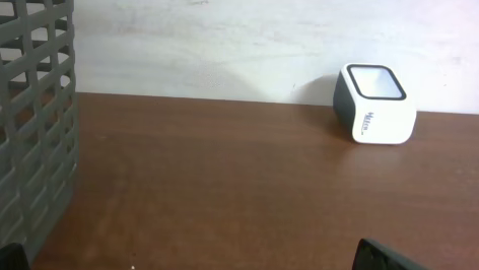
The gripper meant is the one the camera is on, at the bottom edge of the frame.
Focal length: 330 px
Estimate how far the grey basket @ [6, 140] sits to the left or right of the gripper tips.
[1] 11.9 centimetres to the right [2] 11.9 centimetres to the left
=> [2]
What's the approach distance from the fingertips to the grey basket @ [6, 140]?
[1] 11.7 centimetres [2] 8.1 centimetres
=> [1]
